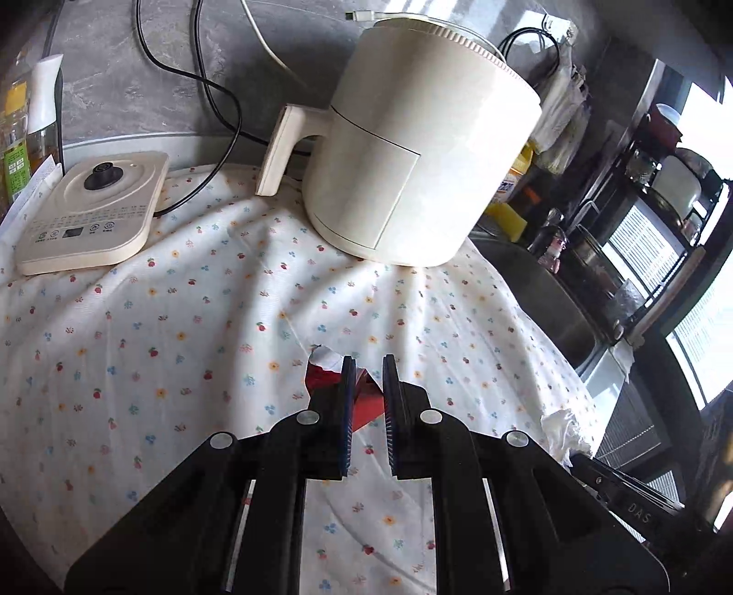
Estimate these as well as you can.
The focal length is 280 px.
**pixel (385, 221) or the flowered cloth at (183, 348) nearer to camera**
I'd say the flowered cloth at (183, 348).

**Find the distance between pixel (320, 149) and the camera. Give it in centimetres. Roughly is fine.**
Pixel (320, 149) sits about 28 centimetres away.

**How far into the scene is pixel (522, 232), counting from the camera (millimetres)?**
It's 578 millimetres away.

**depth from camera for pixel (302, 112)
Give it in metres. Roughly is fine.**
About 0.24 metres.

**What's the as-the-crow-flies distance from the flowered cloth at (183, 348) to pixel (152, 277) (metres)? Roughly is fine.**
~0.08 metres

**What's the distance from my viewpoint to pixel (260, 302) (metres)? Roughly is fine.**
About 0.21 metres from the camera.

